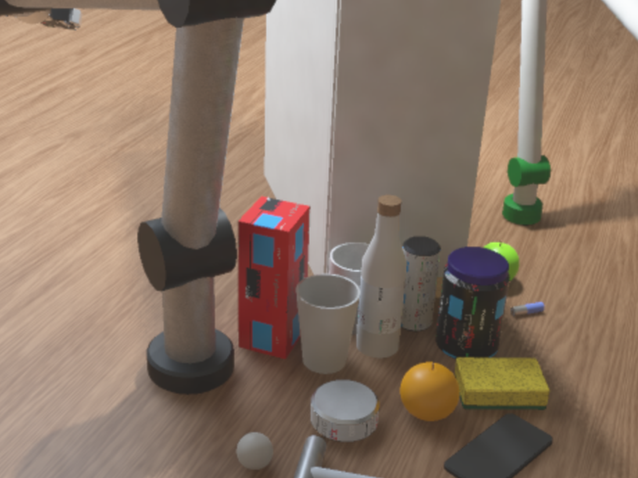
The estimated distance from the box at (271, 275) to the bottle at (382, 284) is 0.5 ft.
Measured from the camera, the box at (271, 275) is 4.0 ft away.
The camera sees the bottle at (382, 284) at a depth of 4.0 ft.
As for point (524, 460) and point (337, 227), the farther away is point (337, 227).
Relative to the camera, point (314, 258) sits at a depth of 4.8 ft.
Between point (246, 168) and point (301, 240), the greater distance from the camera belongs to point (246, 168).
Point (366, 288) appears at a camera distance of 4.1 ft.
